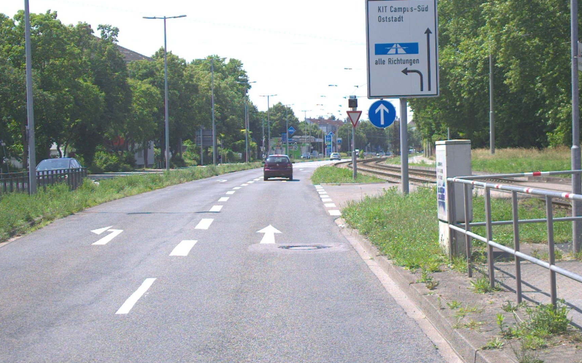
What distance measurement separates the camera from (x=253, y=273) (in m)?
14.5

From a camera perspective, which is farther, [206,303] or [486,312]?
[206,303]

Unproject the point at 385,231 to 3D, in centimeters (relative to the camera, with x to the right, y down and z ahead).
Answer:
(145, 77, 1795)

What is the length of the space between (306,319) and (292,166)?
53.5 meters

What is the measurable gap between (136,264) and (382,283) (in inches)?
153

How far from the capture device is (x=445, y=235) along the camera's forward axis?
14.9 meters

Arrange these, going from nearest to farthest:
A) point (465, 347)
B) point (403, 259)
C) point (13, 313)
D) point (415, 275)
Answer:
point (465, 347)
point (13, 313)
point (415, 275)
point (403, 259)

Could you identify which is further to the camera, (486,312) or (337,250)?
(337,250)

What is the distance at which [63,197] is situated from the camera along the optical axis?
30.8 meters

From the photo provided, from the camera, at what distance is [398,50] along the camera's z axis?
2430 centimetres

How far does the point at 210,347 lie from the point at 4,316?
2590mm

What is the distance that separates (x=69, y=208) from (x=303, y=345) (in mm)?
19352

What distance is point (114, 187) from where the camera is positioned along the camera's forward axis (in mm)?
39450

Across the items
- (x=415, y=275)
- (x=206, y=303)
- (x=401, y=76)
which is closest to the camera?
(x=206, y=303)

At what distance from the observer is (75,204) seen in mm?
28248

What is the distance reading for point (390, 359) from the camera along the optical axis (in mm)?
8664

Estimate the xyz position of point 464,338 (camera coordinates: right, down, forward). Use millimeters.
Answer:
(1339, 1204, 8955)

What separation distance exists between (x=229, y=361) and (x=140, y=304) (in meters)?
3.21

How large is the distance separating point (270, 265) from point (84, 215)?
12036mm

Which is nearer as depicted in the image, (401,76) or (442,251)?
(442,251)

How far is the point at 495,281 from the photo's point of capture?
1107 centimetres

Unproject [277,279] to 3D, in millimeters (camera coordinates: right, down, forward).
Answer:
(-165, 1161, 13863)

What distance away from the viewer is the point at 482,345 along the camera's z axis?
333 inches
